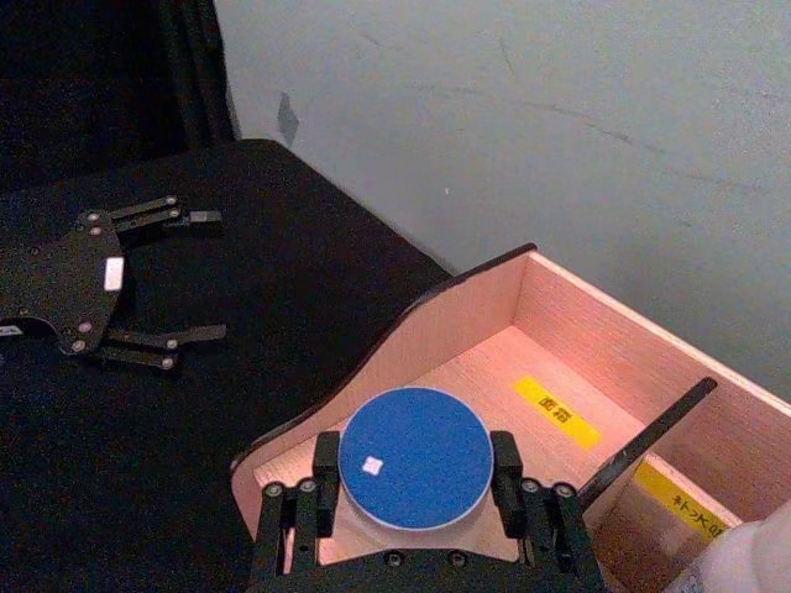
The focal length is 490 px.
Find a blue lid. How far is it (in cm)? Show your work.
Location: (415, 457)
Opposite edges: (339, 458), (492, 458)
Apparent size = 492 - 339 = 153 px
True size ≈ 4.7 cm
Distance = focal length * true size / apparent size = 490 * 4.7 / 153 = 15.1 cm
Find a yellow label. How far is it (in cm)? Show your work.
Location: (528, 388)
Opposite edges: (519, 379), (595, 443)
Apparent size = sqrt((595 - 519)^2 + (443 - 379)^2) = 99 px
True size ≈ 4.9 cm
Distance = focal length * true size / apparent size = 490 * 4.9 / 99 = 24.3 cm
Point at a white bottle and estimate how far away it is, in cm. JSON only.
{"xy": [748, 561], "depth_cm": 11.8}
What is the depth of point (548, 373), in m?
0.27
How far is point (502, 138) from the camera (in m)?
0.37
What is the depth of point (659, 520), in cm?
18.8
